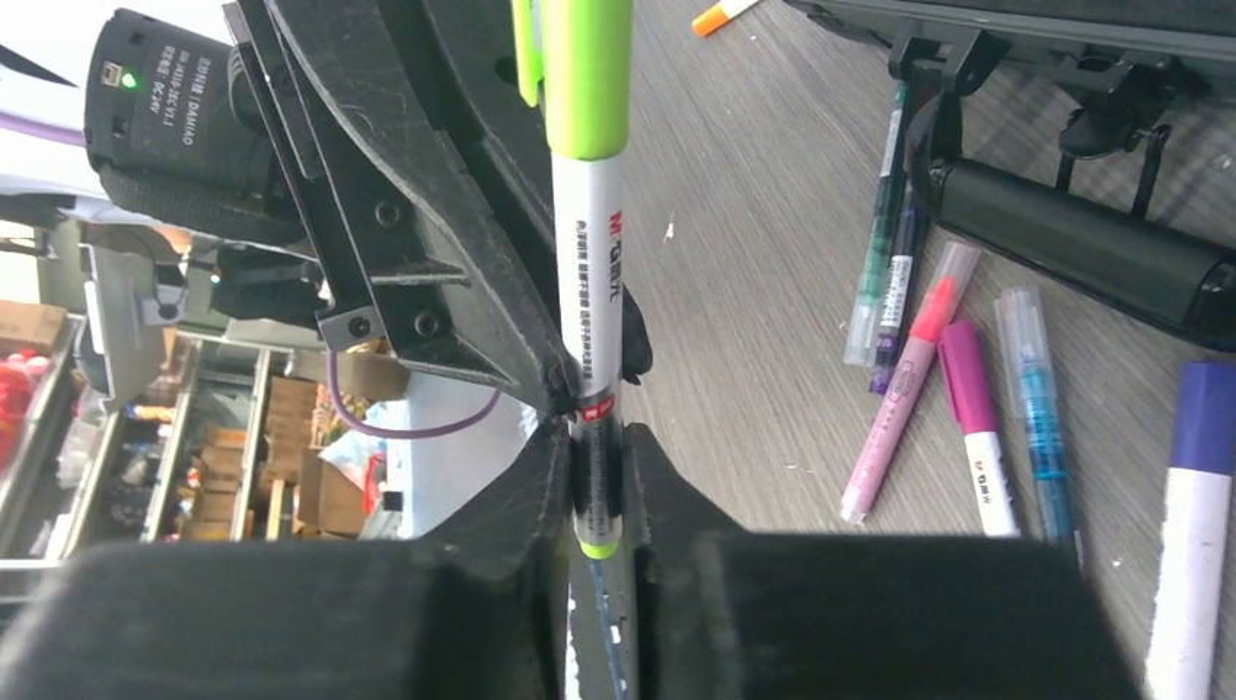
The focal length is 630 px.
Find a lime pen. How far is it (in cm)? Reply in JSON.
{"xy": [573, 57], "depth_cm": 7.6}
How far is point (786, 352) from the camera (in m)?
0.32
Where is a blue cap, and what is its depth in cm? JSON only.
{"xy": [1203, 433], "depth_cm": 16.8}
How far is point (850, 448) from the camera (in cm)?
27.5
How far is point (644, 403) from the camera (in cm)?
41.5
